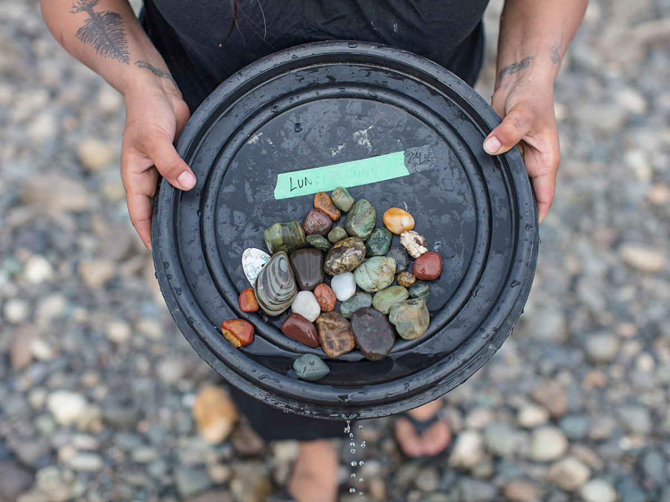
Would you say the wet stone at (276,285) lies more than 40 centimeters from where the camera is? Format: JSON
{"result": true}
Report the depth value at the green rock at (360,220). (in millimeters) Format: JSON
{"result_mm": 615}
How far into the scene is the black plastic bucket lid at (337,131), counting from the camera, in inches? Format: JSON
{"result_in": 25.0}
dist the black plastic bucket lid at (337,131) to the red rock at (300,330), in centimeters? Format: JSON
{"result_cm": 17.3}
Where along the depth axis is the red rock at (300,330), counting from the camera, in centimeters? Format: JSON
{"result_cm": 59.6}
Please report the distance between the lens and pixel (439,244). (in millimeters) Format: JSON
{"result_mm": 621}
